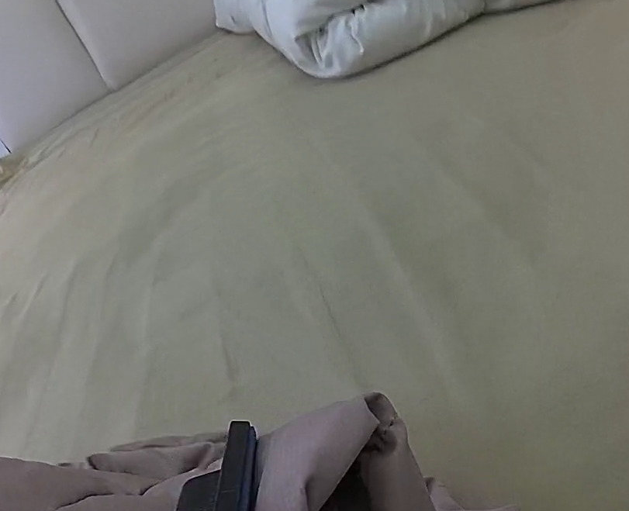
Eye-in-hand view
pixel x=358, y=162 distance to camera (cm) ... 43
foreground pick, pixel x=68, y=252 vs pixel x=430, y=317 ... pixel x=430, y=317
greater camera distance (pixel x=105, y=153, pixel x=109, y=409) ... pixel x=105, y=153
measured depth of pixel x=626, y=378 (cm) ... 19
